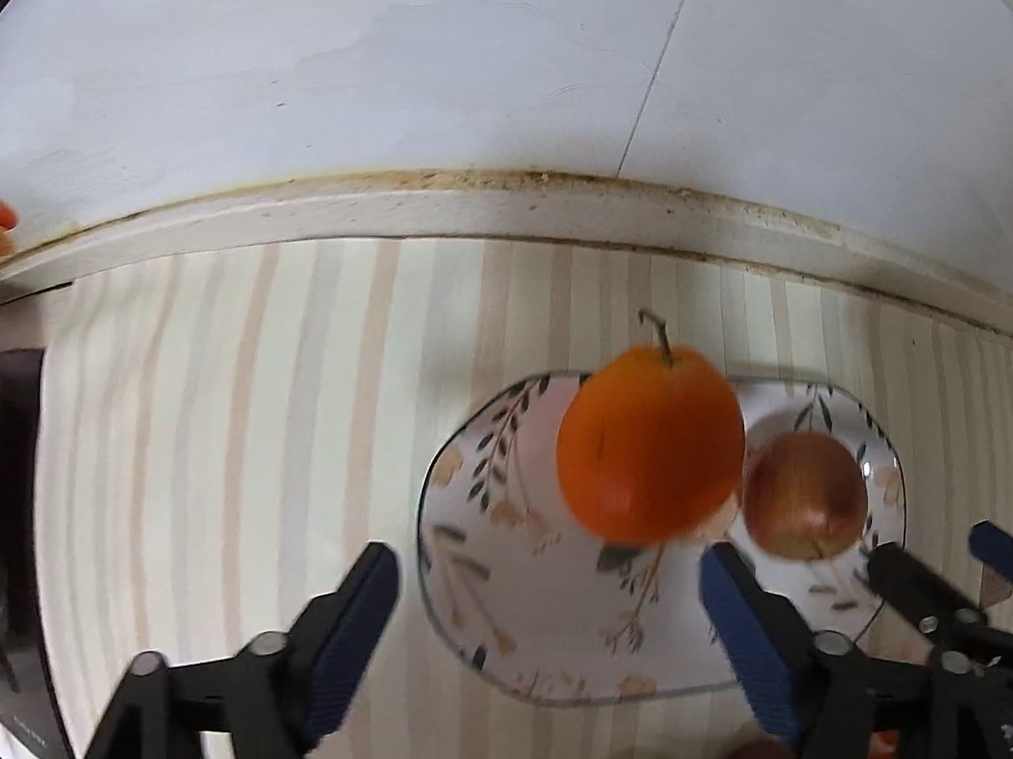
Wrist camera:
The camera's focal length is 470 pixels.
distance from the floral plate at (x=512, y=612) to the red apple at (x=805, y=496) is roughly fifteen centimetres
The red apple at (x=805, y=496) appears at a camera distance of eighteen centimetres.
Between the orange at (x=649, y=446) and the striped cloth at (x=236, y=436), the one that comes first in depth is the orange.
The real width of the orange at (x=649, y=446) is roughly eight centimetres.
In camera coordinates, the floral plate at (x=512, y=612) has a depth of twenty-two centimetres.
